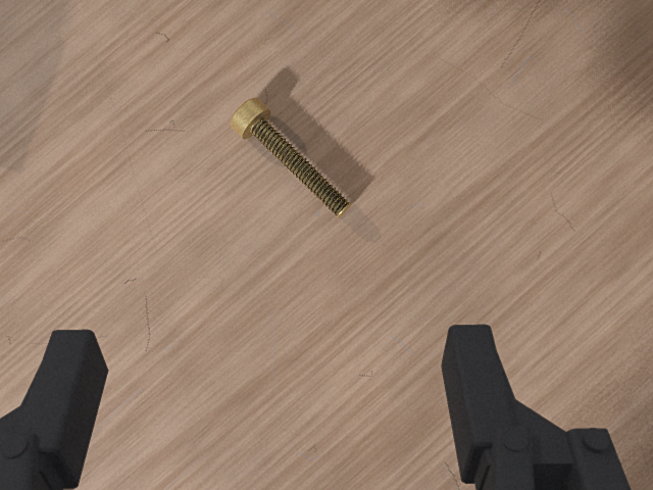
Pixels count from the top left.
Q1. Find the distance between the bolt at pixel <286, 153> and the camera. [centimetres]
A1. Estimated at 25.1 cm.

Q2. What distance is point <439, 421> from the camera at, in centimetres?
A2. Approximately 25.0 cm.

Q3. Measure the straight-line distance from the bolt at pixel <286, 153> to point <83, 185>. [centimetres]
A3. Close to 8.4 cm.

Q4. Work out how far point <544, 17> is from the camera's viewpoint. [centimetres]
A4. I'd estimate 26.4 cm.

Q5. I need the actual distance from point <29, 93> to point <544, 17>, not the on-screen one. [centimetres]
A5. roughly 20.9 cm

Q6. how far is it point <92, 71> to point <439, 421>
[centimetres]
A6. Close to 19.5 cm.

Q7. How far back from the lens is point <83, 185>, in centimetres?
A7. Depth: 26.3 cm.

